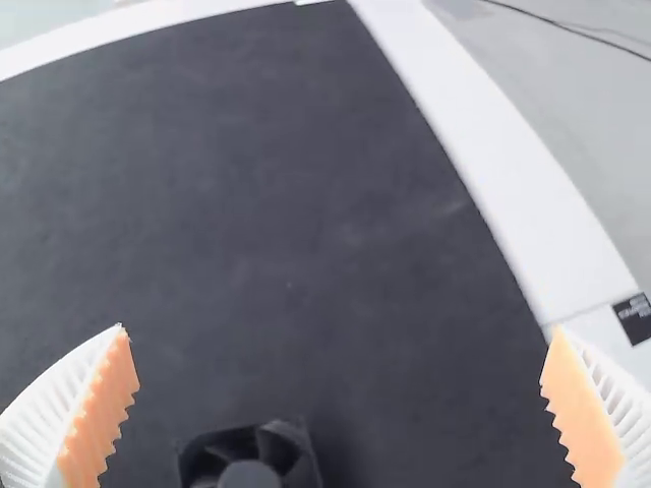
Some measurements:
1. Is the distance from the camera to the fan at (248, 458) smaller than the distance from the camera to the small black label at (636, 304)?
Yes.
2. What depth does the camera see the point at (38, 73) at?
Approx. 72.2 centimetres.
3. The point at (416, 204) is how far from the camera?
Approx. 51.7 centimetres.
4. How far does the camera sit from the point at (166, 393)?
Approx. 40.0 centimetres.
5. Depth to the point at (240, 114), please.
Approx. 61.2 centimetres.
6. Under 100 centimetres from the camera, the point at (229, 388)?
Yes.
